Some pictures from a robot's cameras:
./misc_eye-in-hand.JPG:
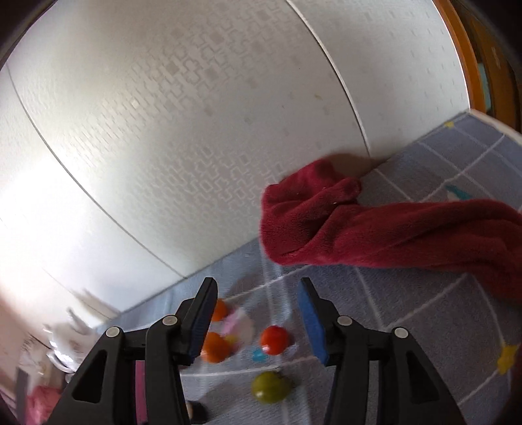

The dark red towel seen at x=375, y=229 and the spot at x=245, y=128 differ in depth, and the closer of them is the dark red towel seen at x=375, y=229.
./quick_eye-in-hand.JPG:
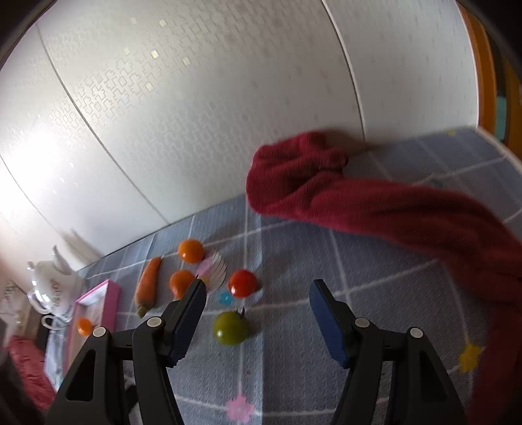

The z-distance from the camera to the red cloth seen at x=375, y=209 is 0.156 m.
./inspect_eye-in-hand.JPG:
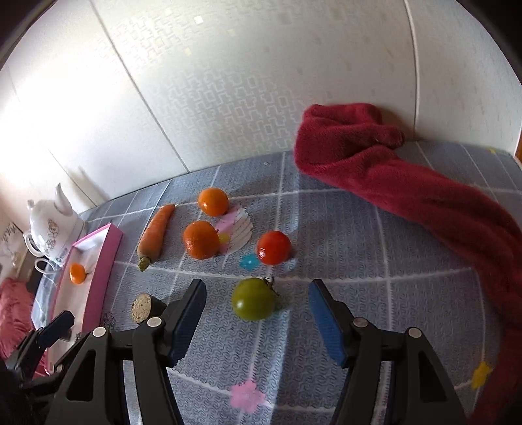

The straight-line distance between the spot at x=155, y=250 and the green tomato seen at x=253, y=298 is 0.150 m.
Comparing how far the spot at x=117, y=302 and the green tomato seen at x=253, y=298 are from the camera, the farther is the spot at x=117, y=302.
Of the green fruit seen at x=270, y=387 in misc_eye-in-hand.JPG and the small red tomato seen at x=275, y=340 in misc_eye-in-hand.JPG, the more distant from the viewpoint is the small red tomato.
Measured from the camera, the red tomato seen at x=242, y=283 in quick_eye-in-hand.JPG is 0.191 m away.
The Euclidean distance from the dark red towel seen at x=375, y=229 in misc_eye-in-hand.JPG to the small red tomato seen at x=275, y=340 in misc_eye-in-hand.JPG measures 0.133 m.
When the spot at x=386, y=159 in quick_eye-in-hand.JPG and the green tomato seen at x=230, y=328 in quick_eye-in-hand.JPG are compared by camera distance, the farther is the spot at x=386, y=159 in quick_eye-in-hand.JPG.
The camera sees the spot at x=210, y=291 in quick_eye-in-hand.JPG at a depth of 0.226 m.
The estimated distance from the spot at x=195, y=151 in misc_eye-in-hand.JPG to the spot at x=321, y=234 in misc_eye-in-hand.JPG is 0.179 m.
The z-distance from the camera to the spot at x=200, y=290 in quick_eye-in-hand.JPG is 0.105 m.
